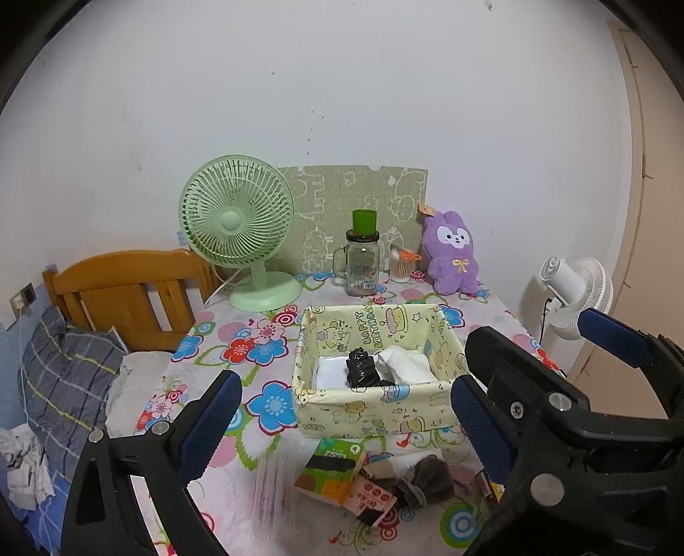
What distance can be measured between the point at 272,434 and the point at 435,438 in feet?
0.67

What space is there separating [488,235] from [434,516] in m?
0.73

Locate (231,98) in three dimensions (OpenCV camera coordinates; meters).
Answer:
(-0.276, -0.487, 0.456)

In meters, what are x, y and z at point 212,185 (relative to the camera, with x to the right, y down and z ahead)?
(-0.219, -0.188, 0.370)

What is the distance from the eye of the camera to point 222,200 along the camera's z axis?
0.38 metres

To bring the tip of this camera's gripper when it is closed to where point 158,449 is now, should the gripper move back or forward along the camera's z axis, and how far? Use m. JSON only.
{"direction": "back", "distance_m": 0.077}

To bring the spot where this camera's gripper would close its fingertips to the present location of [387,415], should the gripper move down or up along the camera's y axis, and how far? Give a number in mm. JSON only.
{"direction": "down", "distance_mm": 89}

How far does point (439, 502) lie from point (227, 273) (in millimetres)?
695

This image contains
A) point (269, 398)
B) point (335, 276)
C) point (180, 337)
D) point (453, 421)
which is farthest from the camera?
point (180, 337)

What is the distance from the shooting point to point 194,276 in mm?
639

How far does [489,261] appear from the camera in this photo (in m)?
0.73

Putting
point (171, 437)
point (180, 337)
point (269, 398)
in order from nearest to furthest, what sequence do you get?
point (171, 437) → point (269, 398) → point (180, 337)

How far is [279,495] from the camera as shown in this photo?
215 millimetres

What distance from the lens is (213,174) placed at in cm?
36.3

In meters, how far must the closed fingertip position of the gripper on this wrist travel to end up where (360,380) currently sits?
0.21

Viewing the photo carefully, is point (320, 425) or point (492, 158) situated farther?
point (492, 158)

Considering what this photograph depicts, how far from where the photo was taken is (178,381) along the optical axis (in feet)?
1.16

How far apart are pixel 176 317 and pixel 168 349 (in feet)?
0.47

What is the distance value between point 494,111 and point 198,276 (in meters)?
0.94

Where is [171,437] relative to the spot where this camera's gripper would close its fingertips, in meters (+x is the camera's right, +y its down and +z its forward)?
(-0.055, 0.009, -0.069)

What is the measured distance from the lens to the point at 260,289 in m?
0.58

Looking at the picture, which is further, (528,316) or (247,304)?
(528,316)

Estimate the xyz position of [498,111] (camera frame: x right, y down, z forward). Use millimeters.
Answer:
(428, -519, 497)

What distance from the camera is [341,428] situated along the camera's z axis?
0.27 m

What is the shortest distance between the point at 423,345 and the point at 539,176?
2.282 feet

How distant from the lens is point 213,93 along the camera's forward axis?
0.44 meters

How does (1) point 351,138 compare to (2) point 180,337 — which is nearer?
(1) point 351,138
